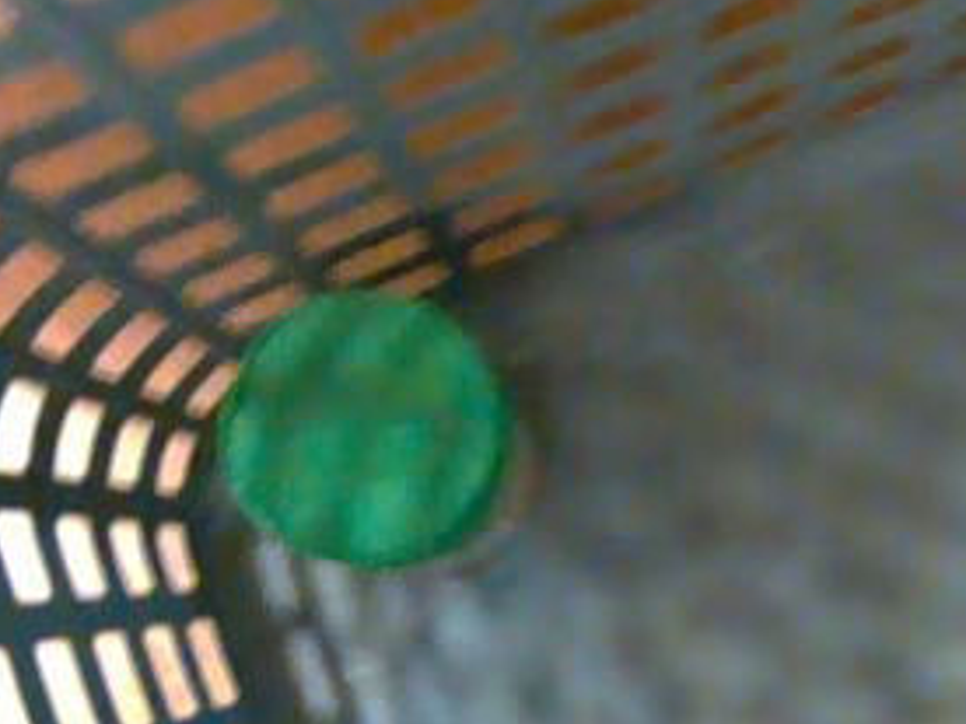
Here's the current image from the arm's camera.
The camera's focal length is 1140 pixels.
**Depth reading at the green-lidded jar located at (369, 435) (cm)? Leave out the unit.**
26.8

**For my lab report, what is the width of the green-lidded jar located at (369, 435) (cm)? Leave out the unit.**
6.8

